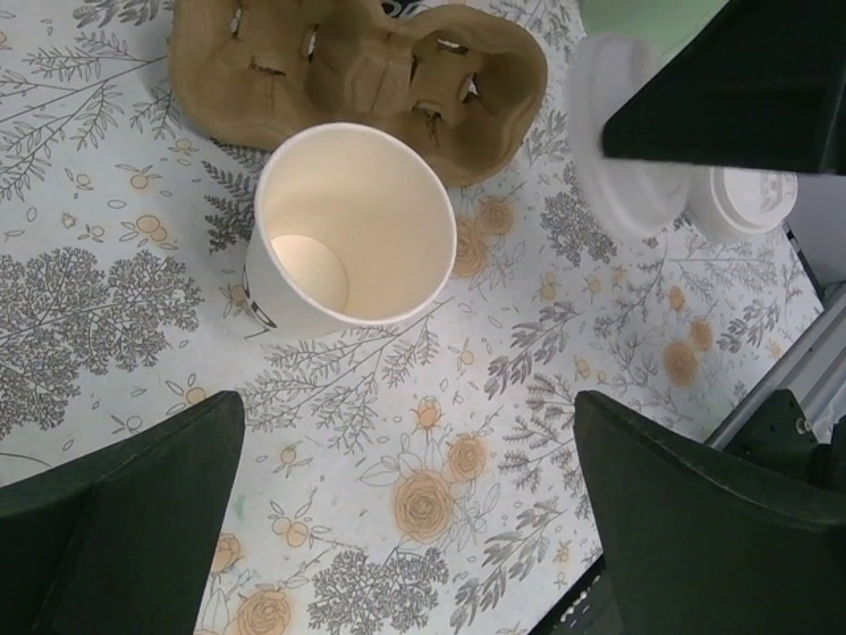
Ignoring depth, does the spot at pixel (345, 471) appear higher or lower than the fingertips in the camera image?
lower
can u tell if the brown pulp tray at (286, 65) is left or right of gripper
left
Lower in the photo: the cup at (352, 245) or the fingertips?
the fingertips
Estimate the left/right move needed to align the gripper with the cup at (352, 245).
left: 3.6 cm
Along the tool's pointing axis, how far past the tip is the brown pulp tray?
roughly 25.7 cm
